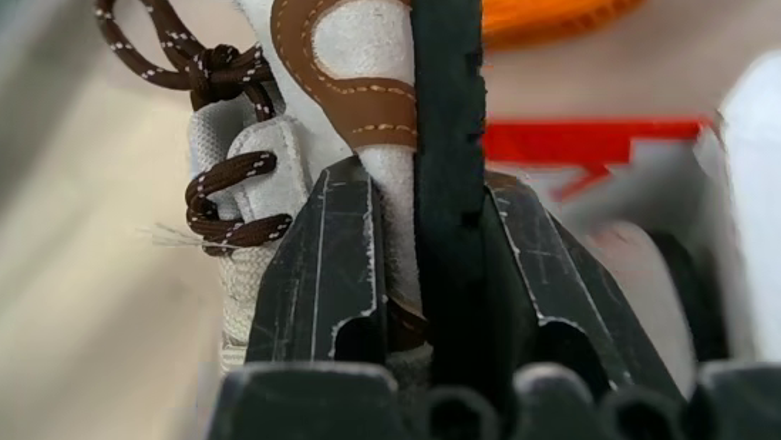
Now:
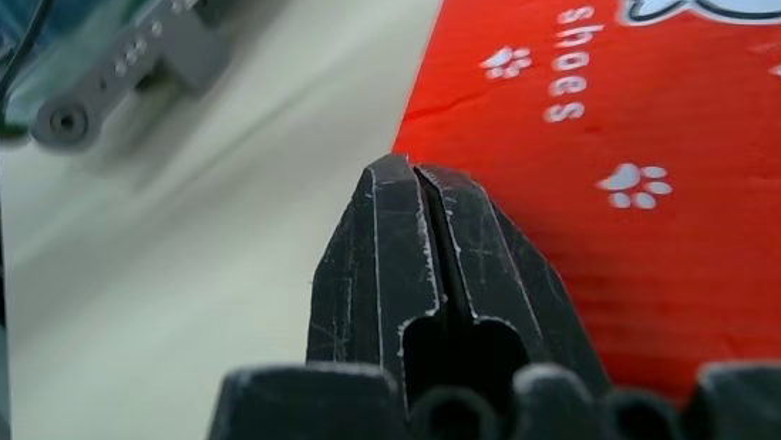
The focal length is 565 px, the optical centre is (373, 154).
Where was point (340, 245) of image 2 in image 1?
on the gripper
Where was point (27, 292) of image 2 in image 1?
out of view
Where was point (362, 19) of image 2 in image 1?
[103, 260]
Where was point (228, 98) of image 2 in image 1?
out of view
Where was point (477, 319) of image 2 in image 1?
on the gripper
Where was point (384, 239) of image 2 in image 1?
on the gripper
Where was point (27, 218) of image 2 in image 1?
out of view
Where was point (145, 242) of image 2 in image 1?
out of view
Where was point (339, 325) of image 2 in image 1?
on the gripper
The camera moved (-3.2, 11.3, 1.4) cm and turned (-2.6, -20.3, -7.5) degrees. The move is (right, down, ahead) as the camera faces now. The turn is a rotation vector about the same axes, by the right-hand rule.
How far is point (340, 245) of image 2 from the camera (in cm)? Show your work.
Match in image 1: it moves with the camera, so can't triangulate
Estimated depth ≈ 7.0 cm
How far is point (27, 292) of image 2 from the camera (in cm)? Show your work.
Match in image 1: out of view, so can't triangulate
Estimated depth ≈ 29.8 cm
